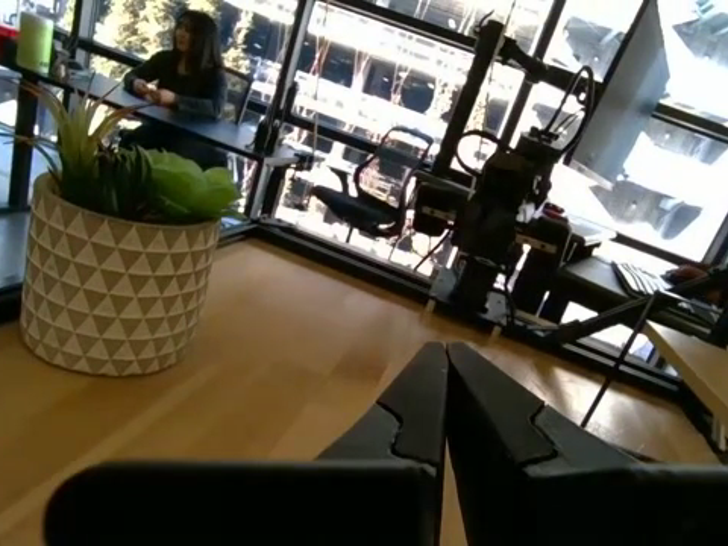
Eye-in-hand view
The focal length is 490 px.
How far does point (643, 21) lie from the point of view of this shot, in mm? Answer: 954
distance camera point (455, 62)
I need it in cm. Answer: 320.4
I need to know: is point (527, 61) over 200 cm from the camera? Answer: No
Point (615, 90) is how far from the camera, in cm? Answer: 102.8
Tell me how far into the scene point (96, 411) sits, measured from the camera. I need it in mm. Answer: 346
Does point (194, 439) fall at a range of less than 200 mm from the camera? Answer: No
